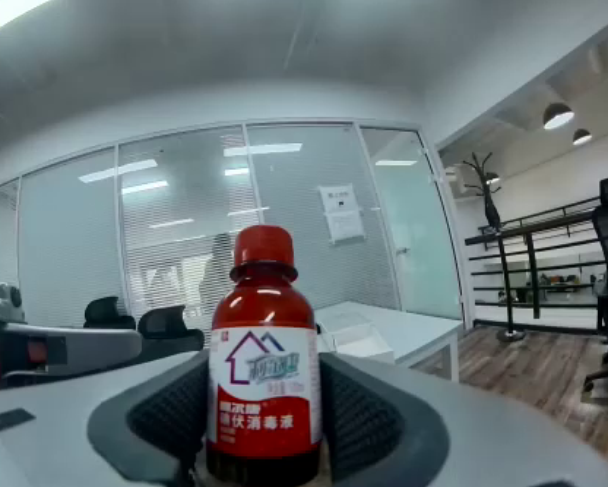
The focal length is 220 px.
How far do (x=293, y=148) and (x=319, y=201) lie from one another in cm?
50.2

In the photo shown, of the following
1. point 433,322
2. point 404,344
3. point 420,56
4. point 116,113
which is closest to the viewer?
point 404,344

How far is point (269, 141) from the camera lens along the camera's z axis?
1.713 metres

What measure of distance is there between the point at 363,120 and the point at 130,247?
2.336 metres

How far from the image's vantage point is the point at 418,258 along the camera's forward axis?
205.0 cm

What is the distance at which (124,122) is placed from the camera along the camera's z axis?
1342 mm

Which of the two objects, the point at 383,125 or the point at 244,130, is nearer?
the point at 244,130

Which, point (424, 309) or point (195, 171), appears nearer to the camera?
point (195, 171)

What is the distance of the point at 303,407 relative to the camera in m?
0.071

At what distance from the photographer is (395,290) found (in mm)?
1870

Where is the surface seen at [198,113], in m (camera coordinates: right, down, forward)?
(-0.858, -1.101, 1.550)

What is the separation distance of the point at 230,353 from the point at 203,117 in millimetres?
2007

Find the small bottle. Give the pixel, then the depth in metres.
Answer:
(265, 366), 0.071 metres

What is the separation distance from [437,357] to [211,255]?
6.676 ft

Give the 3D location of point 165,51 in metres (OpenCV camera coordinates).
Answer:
(-1.273, -1.890, 1.477)

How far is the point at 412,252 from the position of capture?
80.13 inches

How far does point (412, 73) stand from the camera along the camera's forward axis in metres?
2.311

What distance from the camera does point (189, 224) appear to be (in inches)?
56.01
